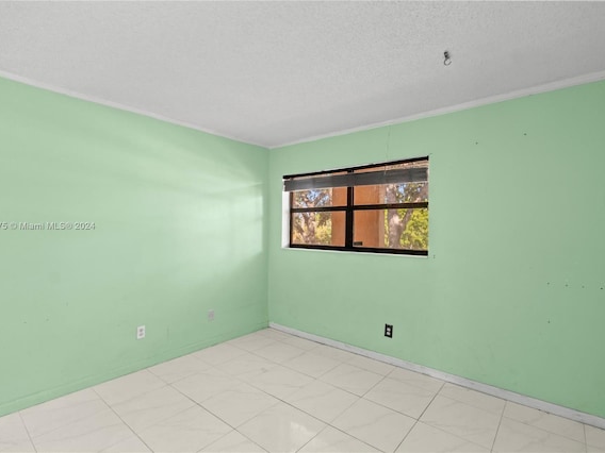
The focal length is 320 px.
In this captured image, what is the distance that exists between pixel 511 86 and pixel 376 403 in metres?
2.60

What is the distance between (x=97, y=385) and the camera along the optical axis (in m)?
2.61

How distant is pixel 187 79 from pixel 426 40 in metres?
1.62

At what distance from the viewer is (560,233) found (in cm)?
231

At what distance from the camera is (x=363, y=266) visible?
131 inches

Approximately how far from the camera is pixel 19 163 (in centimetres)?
227

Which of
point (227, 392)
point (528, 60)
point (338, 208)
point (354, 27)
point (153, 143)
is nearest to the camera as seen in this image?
point (354, 27)

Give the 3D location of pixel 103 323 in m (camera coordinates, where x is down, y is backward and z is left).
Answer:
(0.83, -2.68, 1.70)

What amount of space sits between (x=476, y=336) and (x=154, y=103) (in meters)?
3.40

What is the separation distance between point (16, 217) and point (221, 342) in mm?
2228

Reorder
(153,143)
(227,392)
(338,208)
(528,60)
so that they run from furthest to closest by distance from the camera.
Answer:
(338,208) > (153,143) > (227,392) > (528,60)

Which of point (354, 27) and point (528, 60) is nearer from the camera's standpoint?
point (354, 27)

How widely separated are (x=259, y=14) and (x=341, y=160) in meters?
2.07

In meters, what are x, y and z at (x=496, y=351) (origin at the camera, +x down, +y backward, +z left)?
(1.00, -2.55, -1.56)

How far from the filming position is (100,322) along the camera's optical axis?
266 cm

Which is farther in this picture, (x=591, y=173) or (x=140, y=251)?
(x=140, y=251)

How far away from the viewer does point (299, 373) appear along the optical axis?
2.88 m

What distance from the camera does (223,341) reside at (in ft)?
11.8

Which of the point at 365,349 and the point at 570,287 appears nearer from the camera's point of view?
the point at 570,287

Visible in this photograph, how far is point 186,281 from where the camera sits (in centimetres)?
328

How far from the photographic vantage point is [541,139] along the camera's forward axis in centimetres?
238

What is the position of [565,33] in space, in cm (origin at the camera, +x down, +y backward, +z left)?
(-106, -174, -143)

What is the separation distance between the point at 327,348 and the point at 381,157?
2.14 metres
